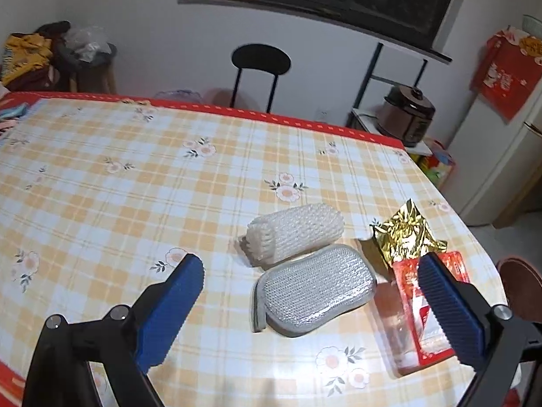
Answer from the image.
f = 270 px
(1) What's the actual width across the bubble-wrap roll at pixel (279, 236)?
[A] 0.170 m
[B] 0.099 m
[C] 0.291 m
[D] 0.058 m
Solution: D
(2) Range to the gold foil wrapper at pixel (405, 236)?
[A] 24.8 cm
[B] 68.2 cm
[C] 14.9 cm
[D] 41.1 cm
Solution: D
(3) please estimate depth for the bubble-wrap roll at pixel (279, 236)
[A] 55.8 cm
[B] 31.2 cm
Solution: B
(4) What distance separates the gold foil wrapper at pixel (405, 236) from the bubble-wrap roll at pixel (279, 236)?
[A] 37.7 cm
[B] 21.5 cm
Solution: B
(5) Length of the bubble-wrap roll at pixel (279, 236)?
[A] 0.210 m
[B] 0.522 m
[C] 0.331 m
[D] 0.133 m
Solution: D
